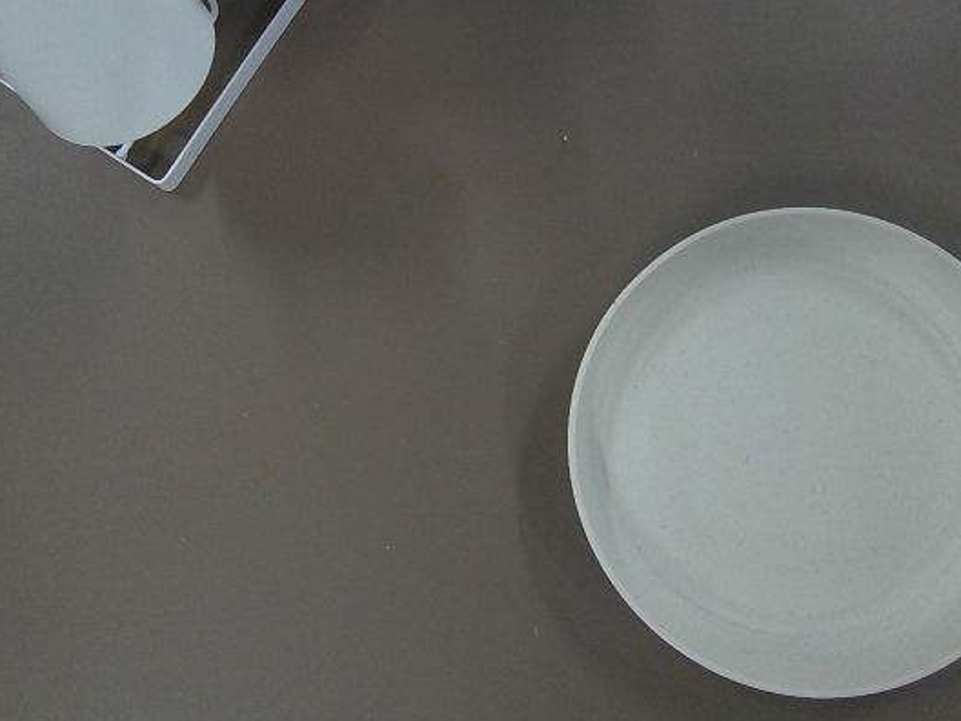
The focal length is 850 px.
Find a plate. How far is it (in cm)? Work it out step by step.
Pixel: (792, 448)
Endpoints: (787, 210), (787, 694)
Size in the image = 694 - 210 = 484 px
True size ~ 20.1 cm
Distance from the camera = focal length * true size / size in the image = 850 * 20.1 / 484 = 35.3 cm
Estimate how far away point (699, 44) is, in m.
0.398
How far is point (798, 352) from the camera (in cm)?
37.5
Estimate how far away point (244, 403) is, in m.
0.390
